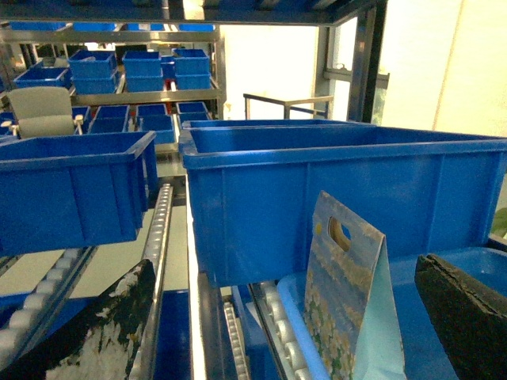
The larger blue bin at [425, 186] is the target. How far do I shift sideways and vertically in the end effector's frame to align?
21.6 centimeters to the right; 13.3 centimeters down
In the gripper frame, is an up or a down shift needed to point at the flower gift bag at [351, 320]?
down
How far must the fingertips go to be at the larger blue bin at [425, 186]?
38.9 centimeters
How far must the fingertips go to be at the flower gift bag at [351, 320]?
17.6 centimeters
